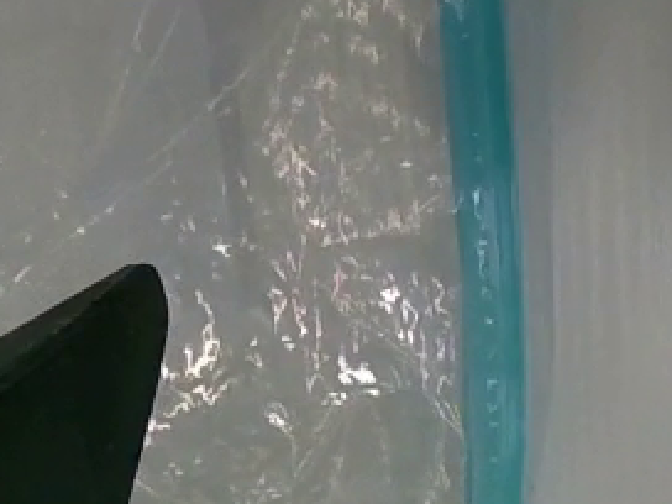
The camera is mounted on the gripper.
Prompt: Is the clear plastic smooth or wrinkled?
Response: The clear plastic is wrinkled.

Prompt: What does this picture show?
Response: A close view of crinkled clear plastic, which looks like a bag, with a teal strip along one side, on a grey surface, and a dark gripper finger at the lower left.

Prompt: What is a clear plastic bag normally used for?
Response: It is normally used for holding and storing things while keeping them visible.

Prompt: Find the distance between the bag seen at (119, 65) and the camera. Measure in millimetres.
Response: ~238 mm

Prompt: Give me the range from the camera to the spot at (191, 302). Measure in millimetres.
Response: ~257 mm

